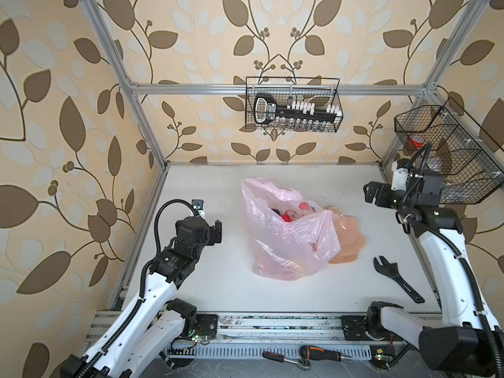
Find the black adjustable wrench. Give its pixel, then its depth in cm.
(385, 268), 87.2 cm
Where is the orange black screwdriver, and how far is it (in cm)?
(307, 351), 68.6 cm
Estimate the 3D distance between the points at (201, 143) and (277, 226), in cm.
65.4
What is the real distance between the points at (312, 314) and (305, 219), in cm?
33.6
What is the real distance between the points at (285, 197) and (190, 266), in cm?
32.4
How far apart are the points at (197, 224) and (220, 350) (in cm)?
43.9
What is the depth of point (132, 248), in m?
0.99
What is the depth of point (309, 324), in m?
0.76
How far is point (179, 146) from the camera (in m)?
1.19
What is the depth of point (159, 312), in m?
0.49
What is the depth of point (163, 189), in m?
1.14
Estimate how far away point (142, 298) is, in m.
0.47
